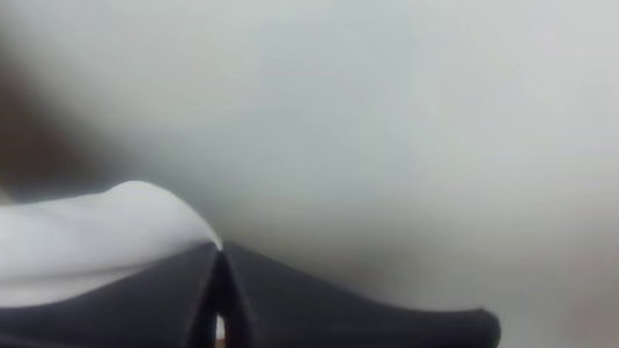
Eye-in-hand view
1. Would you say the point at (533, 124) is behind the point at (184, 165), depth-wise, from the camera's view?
No
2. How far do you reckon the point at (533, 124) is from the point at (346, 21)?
The distance is about 129 mm.
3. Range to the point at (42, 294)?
Looks like 131 mm.
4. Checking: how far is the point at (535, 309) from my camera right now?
323 mm from the camera.
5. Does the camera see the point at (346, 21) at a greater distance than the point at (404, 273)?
No
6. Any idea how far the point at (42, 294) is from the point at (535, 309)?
Straight line: 389 mm.
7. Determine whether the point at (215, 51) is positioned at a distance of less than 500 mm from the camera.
Yes
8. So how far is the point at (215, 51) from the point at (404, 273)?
I get 226 mm.
